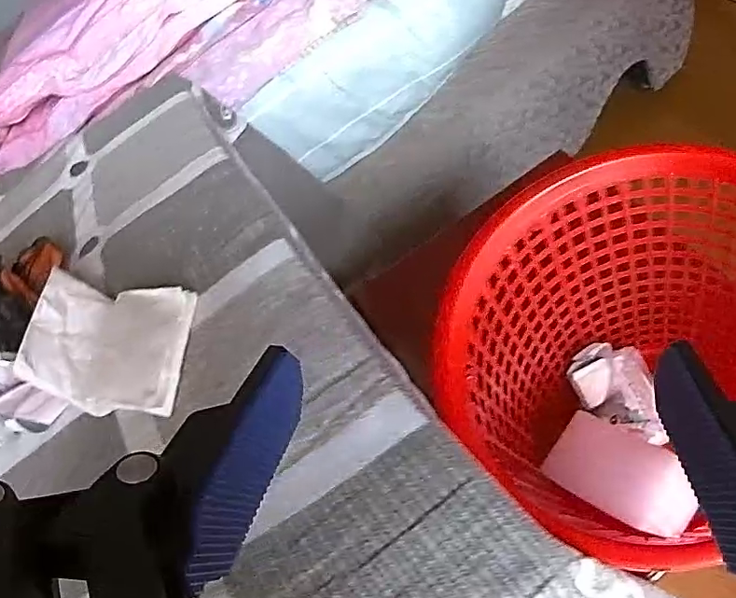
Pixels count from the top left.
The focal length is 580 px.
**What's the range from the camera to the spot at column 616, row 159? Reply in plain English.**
26.8 centimetres, roughly.

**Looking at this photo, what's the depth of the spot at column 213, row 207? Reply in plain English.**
About 29.3 centimetres.

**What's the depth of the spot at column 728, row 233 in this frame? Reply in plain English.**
Looks like 27.0 centimetres.

